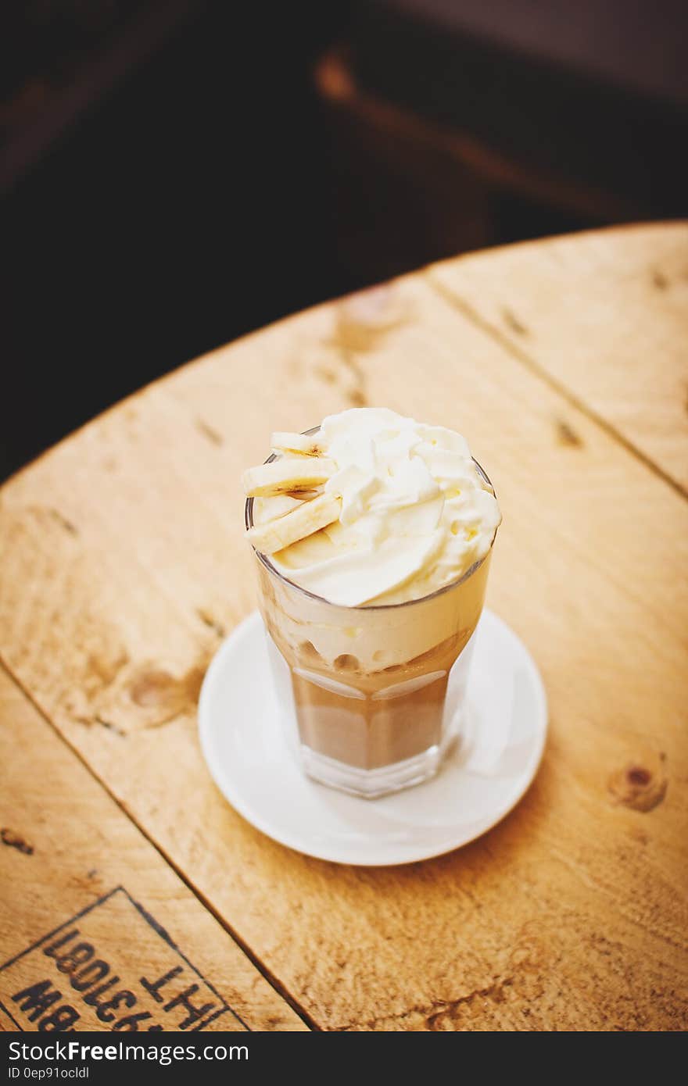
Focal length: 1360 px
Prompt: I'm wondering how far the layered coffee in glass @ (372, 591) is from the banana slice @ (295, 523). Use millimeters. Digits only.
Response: 34

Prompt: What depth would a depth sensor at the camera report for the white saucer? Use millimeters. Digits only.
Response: 507

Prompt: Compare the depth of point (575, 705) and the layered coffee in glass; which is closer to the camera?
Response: layered coffee in glass

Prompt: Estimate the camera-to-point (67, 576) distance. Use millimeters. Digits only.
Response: 591

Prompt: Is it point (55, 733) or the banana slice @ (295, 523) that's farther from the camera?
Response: point (55, 733)

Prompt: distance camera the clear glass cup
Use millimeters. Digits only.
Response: 480

